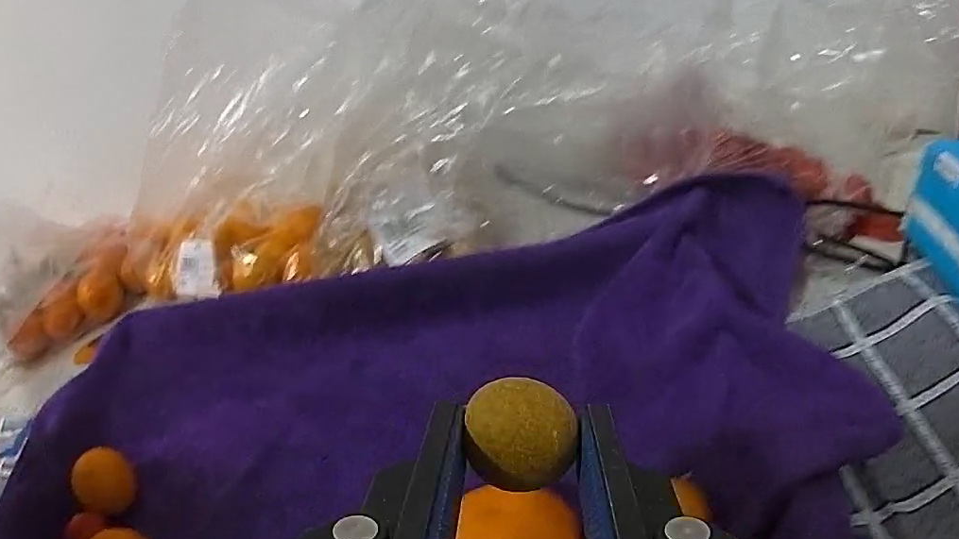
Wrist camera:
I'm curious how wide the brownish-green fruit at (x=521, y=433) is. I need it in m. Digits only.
0.022

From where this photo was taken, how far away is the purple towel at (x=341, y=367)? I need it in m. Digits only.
0.277

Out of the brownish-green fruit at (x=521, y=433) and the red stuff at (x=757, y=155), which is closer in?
brownish-green fruit

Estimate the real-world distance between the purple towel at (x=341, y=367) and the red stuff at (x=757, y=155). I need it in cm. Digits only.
25.8

